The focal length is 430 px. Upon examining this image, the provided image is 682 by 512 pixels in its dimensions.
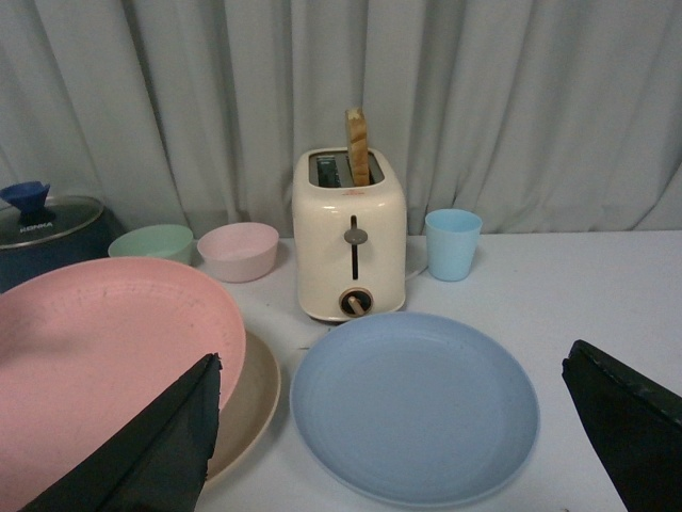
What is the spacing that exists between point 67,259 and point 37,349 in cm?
26.0

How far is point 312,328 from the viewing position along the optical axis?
1.727ft

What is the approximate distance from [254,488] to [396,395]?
0.514 ft

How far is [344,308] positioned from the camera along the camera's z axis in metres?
0.498

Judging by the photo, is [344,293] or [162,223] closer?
[344,293]

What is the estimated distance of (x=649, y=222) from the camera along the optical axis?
28.03 inches

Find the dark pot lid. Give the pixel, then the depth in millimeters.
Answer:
[42, 226], 579 millimeters

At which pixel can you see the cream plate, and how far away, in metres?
[254,400], 0.409 metres

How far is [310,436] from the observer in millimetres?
370

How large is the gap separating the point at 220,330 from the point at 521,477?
287 millimetres

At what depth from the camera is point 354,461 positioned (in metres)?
0.359

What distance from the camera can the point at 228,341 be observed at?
0.371m

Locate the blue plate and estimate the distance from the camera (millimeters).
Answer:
(416, 428), 388 millimeters

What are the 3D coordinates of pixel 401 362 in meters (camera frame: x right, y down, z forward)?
(0.065, 0.110, 0.462)

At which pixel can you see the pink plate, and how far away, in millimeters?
(108, 341), 383 millimeters

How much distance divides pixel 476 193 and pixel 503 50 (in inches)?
8.15

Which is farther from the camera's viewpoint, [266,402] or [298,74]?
[298,74]

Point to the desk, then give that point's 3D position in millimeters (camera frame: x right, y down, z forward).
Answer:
(597, 289), at (351, 39, 578)

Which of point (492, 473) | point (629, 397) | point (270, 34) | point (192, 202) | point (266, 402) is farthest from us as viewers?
point (192, 202)

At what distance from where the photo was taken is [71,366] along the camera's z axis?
1.187 feet

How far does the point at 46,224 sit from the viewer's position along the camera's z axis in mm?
584

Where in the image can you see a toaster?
(352, 251)

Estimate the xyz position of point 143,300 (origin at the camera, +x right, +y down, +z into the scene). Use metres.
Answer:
(-0.195, 0.038, 0.415)
